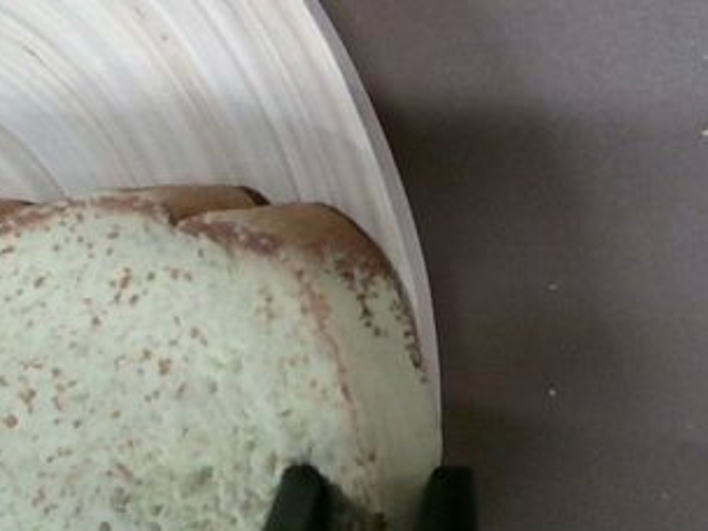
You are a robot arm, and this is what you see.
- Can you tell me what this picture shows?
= Slices of pale bread with brown crusts rest on a round, whitish, streaky surface above a dull grey-brown background, with two dark gripper tips at the bottom edge.
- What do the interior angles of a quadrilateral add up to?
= They add up to 360 degrees.
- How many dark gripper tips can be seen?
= Two gripper tips
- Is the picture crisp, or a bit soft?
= It's a bit soft and grainy, with fairly dim lighting.
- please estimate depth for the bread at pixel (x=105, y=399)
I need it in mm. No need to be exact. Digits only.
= 173
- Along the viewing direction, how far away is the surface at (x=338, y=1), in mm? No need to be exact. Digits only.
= 201
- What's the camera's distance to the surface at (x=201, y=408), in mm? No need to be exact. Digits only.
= 162
